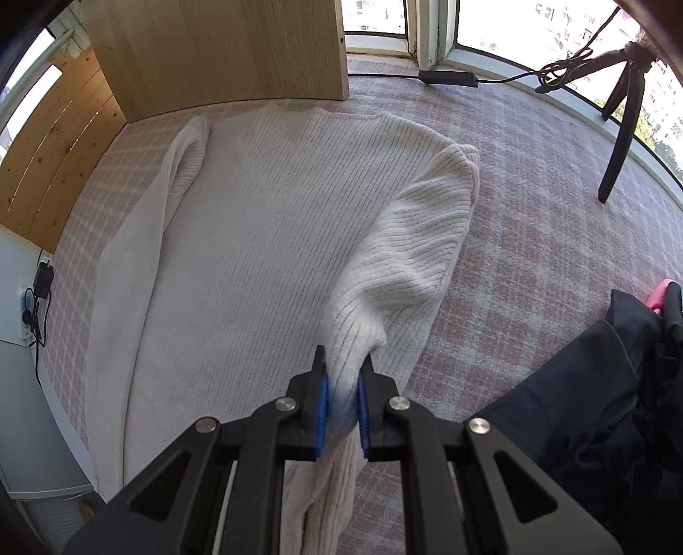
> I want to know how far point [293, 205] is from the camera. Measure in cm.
20.0
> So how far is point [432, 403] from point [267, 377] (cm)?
11.0
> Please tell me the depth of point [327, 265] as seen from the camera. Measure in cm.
18.0
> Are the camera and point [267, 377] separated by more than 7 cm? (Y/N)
Y
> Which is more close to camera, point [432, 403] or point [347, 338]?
point [347, 338]
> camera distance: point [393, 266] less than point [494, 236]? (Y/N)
Y
